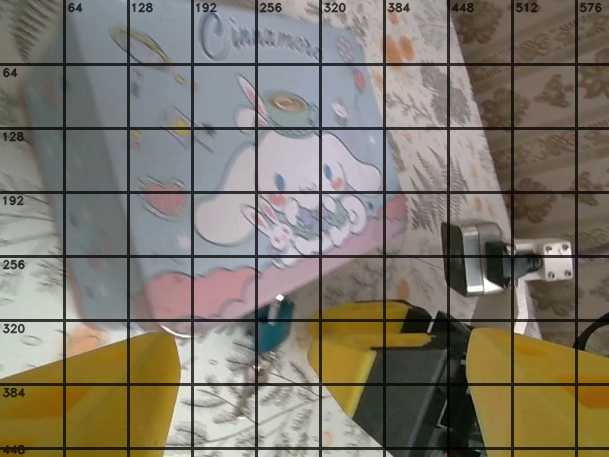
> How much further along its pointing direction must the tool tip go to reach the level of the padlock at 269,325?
~4 inches
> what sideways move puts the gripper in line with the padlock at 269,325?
Left by 1 inch
